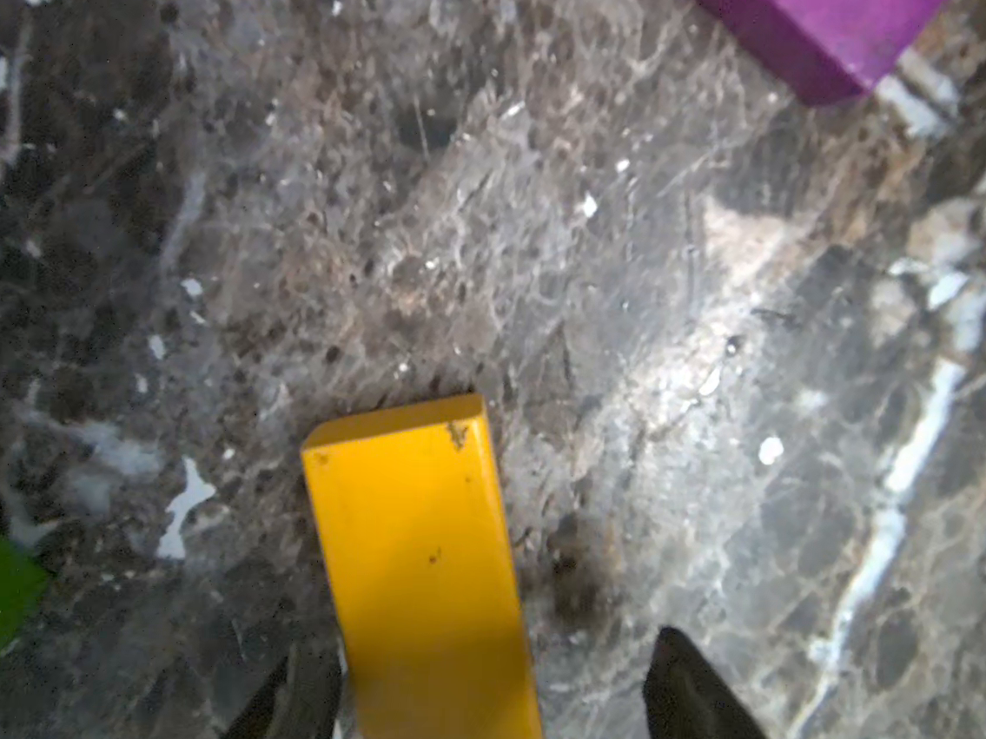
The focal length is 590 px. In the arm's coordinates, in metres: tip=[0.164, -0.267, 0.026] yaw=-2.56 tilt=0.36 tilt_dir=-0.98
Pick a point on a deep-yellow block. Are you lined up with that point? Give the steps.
Deep-yellow block: pixel (431, 586)
Spot straight below the gripper: (481, 655)
Gap right in the picture ≈ -0.008 m
Gap up in the picture ≈ 0.013 m
Picture right, in the arm's axes = (cos(yaw), sin(yaw)) = (cos(-2.56), sin(-2.56)) = (-0.836, -0.549)
Picture up, in the arm's axes = (-sin(yaw), cos(yaw)) = (0.549, -0.836)
Move = gap right × picture right + gap up × picture up = -0.008 × (-0.836, -0.549) + 0.013 × (0.549, -0.836) = (0.014, -0.006) m
Goal = tip + move = (0.164, -0.267) + (0.014, -0.006) = (0.178, -0.273) m
Length of the move = √(0.014² + (-0.006)²) = 0.015 m
Lined up (within 0.02 m)? 0.015 < 0.02, so yes
